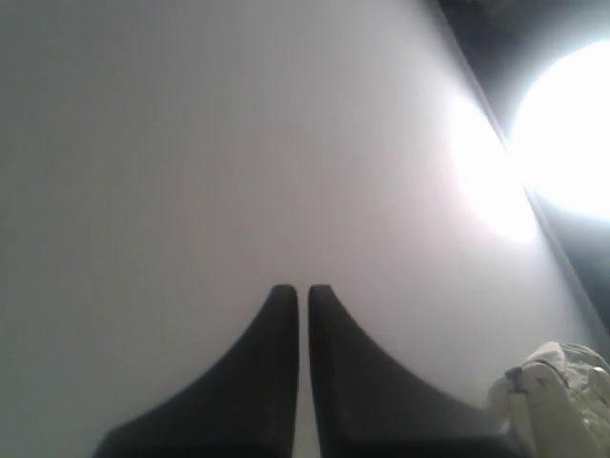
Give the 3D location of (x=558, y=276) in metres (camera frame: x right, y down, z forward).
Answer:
(1.203, 0.322, 2.235)

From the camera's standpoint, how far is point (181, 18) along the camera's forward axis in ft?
3.521

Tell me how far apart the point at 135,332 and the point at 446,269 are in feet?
3.462

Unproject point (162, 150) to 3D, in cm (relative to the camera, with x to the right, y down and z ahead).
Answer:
(-26.3, -10.8, 88.1)

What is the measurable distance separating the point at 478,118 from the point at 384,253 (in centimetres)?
140.8

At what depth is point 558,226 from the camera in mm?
2400

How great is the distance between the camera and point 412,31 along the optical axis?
220.5 cm

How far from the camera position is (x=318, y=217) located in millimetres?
1135

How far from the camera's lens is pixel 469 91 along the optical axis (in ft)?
8.070

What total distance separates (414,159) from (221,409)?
5.434 ft

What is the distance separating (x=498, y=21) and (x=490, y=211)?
76.12 inches

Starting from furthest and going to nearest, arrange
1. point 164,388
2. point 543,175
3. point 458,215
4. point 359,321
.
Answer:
point 543,175, point 458,215, point 359,321, point 164,388

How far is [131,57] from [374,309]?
2.540 ft

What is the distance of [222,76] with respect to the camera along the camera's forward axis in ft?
3.578

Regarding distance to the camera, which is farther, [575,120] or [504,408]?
[575,120]

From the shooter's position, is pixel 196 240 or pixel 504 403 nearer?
pixel 196 240

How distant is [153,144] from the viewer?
872 mm

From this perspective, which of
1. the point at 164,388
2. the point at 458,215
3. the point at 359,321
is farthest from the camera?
the point at 458,215

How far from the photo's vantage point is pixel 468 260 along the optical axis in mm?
1637

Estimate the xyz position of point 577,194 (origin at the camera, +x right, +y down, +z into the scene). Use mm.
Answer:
(1349, -68, 2334)

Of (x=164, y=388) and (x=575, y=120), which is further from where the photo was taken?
(x=575, y=120)

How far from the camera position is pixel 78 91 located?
31.74 inches

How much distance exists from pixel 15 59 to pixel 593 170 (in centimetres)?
239.2
